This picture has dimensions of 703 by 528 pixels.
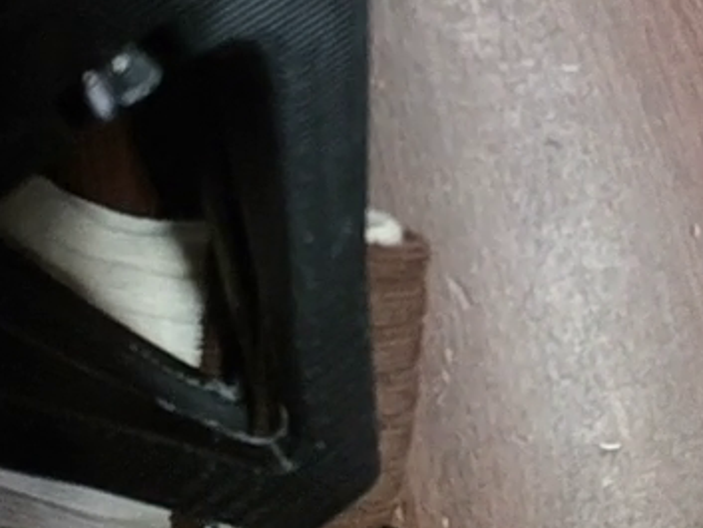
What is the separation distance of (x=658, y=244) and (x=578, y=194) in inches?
0.68

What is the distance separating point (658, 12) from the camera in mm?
109

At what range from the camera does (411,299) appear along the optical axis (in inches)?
3.69

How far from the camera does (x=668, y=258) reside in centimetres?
10.8

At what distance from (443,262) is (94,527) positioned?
0.240ft

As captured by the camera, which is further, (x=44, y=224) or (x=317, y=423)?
(x=44, y=224)

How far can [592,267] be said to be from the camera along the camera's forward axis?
0.107 metres

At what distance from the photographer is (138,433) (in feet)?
0.199

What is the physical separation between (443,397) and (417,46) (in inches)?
2.25

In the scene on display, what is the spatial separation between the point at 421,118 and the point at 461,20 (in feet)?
0.061

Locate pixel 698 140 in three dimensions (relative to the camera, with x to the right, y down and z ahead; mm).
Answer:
(63, -21, 109)

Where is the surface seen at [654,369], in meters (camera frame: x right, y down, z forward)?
(0.052, 0.019, 0.108)

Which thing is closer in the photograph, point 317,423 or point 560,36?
point 317,423

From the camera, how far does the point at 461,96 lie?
107 mm

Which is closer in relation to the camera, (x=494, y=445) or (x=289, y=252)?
(x=289, y=252)

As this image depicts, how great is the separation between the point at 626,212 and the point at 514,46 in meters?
0.034

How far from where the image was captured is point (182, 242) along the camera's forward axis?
3.90 inches

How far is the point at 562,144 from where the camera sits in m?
0.107

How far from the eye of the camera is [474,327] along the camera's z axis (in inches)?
4.19

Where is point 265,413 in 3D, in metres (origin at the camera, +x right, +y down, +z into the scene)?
(-0.010, 0.017, 0.074)

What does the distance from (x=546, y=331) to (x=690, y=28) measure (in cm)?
6.2
